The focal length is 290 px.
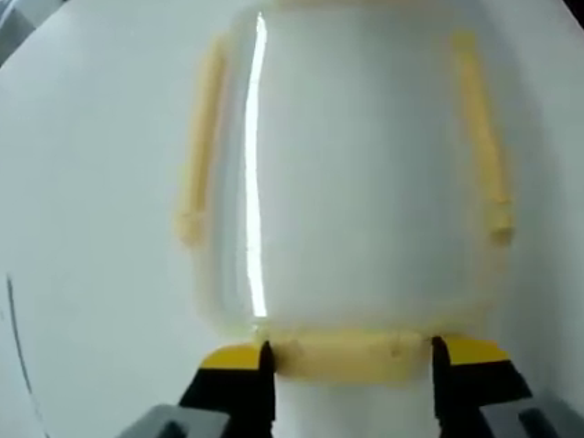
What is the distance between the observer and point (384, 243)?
0.402 feet

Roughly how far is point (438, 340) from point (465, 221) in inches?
2.27

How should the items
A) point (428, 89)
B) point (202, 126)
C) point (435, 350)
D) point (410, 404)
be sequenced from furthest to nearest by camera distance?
point (202, 126) > point (428, 89) > point (410, 404) > point (435, 350)

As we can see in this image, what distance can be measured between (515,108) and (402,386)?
0.16 meters

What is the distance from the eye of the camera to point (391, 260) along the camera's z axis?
0.12 metres

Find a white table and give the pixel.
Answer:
(80, 221)

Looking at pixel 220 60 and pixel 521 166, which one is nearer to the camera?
pixel 521 166

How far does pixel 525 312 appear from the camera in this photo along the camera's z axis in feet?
0.33

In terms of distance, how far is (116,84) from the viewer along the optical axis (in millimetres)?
180

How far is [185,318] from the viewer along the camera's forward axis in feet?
0.45

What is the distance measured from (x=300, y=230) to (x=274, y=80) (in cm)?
8.3

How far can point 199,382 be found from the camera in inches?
3.02

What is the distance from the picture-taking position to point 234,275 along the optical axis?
0.14m

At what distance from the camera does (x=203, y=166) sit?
0.485ft

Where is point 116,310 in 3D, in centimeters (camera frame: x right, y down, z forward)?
(-10.9, 5.5, 14.8)

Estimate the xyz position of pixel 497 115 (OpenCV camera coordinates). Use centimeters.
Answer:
(10.7, -5.5, 11.9)

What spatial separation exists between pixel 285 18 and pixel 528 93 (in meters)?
0.16

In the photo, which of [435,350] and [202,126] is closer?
[435,350]
